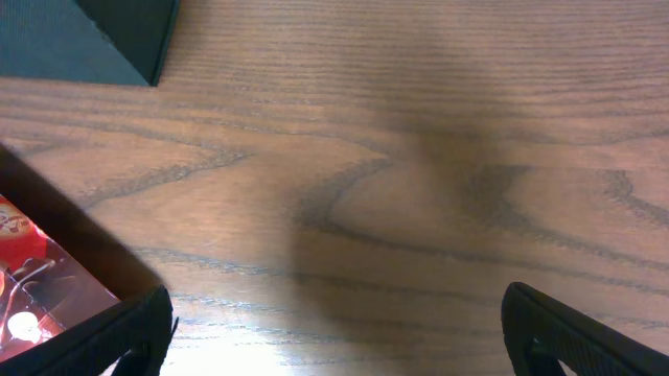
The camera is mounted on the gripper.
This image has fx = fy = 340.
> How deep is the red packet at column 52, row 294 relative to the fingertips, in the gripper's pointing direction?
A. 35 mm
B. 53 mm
A
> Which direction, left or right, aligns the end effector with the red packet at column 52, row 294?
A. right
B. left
B
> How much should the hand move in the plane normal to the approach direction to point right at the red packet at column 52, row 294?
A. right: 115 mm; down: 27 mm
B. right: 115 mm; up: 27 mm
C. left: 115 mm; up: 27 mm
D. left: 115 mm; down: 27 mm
D
